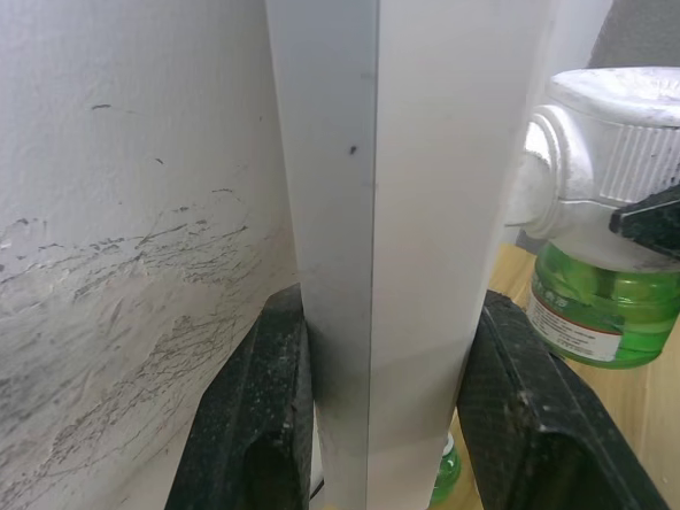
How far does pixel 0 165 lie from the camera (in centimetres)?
7.2

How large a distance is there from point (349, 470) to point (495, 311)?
0.157 feet

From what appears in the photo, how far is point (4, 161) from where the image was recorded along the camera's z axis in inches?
2.84

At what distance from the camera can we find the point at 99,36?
0.076m

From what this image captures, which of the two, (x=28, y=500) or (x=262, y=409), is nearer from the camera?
(x=262, y=409)

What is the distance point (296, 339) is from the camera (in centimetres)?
7.1

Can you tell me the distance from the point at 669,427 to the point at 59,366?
0.448m

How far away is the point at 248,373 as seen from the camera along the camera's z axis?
66 mm

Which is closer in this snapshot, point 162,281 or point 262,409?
point 262,409

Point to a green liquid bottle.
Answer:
(601,317)

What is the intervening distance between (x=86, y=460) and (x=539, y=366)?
114 millimetres

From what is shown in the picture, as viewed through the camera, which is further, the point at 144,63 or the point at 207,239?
the point at 207,239

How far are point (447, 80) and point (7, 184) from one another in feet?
0.229

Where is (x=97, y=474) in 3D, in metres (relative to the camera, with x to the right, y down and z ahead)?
(-0.066, 0.060, 0.123)

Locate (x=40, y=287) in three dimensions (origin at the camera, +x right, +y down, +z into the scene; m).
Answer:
(-0.056, 0.006, 0.085)

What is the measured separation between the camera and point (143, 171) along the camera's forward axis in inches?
3.64

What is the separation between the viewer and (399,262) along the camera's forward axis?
2.42 inches

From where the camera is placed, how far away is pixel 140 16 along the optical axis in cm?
8.0
